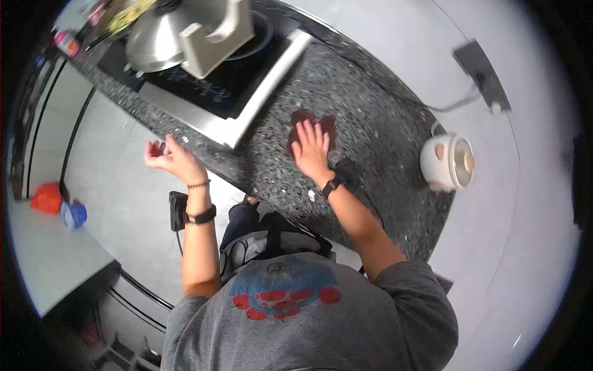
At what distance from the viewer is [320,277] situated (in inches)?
9.15

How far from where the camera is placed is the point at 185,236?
292 mm

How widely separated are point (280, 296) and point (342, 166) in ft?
1.104

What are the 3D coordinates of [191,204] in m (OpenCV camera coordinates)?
(-0.179, 0.039, 0.288)

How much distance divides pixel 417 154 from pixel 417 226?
292mm

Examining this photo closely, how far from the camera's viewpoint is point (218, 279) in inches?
11.66

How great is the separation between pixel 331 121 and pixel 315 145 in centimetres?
10.8

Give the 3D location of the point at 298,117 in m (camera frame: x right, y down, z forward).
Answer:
(0.007, -0.184, 0.525)

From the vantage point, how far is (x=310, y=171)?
1.574 ft

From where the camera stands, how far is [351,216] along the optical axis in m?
0.415

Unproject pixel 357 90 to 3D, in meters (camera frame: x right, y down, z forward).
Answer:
(0.210, -0.310, 0.571)

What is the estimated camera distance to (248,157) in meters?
0.500

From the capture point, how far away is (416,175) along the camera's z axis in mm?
640

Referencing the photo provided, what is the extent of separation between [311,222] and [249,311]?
387 mm

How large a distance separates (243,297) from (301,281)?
0.078m

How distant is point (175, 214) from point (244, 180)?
232 mm

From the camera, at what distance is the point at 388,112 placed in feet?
1.974

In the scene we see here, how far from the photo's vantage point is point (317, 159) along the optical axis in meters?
0.487
